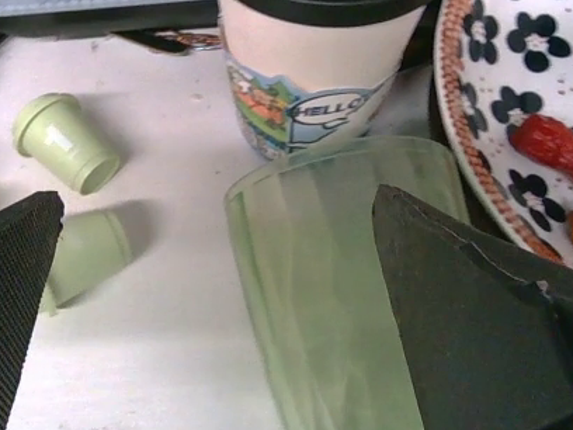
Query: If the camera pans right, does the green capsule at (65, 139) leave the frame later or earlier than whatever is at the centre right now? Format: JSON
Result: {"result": "earlier"}
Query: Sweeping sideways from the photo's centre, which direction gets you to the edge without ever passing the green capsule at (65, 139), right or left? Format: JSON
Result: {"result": "right"}
